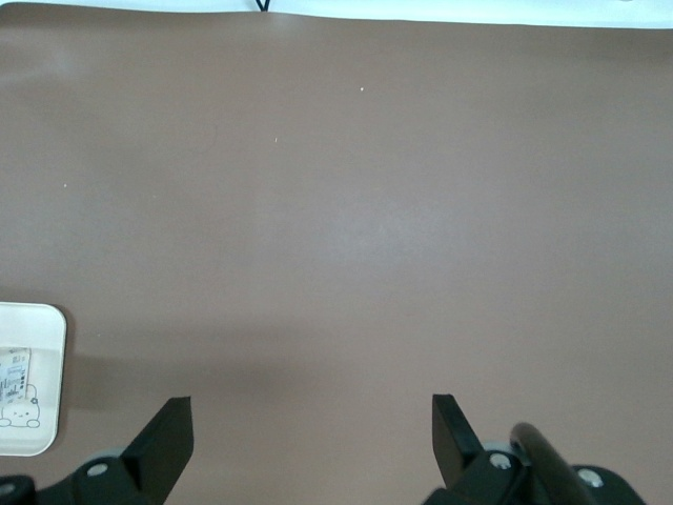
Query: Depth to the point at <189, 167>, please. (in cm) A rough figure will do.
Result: 62 centimeters
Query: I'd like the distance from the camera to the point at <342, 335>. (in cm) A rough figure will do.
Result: 62 centimeters
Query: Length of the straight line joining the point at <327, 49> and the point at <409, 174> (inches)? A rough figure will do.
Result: 9 inches
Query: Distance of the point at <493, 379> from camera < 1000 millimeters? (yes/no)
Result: yes
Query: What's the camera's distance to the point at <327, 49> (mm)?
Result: 633 millimeters
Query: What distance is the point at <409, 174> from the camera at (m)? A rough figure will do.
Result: 0.63 meters
